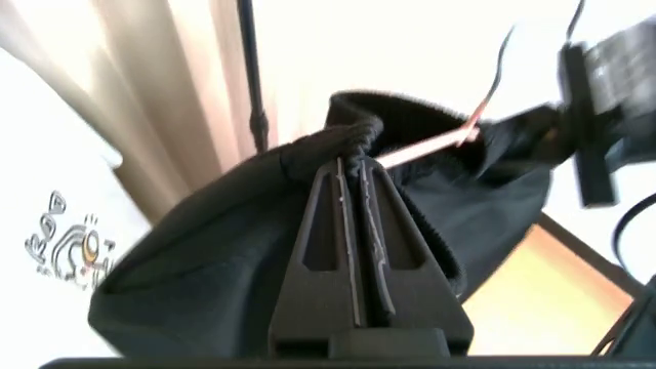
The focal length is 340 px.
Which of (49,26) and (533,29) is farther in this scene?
(533,29)

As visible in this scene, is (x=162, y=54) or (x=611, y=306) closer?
(x=162, y=54)

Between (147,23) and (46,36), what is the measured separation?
0.155m

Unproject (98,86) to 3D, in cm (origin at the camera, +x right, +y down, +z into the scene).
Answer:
(-41.1, -17.5, 60.5)

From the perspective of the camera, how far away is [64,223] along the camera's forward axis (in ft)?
1.597

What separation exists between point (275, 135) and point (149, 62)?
0.481 m

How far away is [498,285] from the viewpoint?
4.334 ft

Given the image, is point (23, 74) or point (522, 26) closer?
point (23, 74)

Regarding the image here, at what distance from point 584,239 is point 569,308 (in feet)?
0.928

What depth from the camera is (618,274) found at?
132.1cm

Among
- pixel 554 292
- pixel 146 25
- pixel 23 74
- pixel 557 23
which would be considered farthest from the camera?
pixel 554 292

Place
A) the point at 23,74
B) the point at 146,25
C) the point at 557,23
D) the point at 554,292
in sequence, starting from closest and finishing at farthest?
the point at 23,74, the point at 146,25, the point at 557,23, the point at 554,292

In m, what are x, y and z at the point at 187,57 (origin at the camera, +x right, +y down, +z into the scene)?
(-0.290, -0.264, 0.703)

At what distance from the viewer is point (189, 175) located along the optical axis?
975 mm

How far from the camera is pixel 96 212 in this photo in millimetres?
586

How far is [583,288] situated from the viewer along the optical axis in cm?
133.3

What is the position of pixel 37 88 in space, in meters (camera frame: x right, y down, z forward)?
(-0.414, -0.136, 0.479)

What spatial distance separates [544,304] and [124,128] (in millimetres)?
1527

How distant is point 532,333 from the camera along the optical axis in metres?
1.227

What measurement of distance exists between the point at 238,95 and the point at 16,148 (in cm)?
51.6

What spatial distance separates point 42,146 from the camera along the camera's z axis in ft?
1.528

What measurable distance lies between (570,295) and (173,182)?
1.521 metres

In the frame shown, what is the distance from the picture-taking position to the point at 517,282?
1333 millimetres
